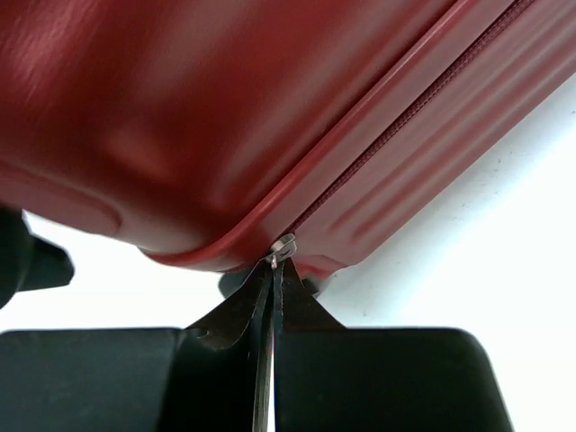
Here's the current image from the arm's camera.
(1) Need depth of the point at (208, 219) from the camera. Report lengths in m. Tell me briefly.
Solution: From where the picture was taken, the point at (208, 219) is about 0.109m away.
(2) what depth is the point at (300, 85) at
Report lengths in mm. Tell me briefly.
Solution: The point at (300, 85) sits 91mm from the camera.
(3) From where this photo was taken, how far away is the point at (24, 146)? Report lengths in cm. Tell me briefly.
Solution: The z-distance from the camera to the point at (24, 146) is 7.0cm.
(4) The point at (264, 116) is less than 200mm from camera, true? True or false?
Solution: True.
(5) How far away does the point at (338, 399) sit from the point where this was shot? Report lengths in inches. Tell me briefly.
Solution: Looking through the camera, the point at (338, 399) is about 1.2in away.
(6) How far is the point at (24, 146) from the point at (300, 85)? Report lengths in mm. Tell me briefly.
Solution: The straight-line distance between the point at (24, 146) and the point at (300, 85) is 62mm.
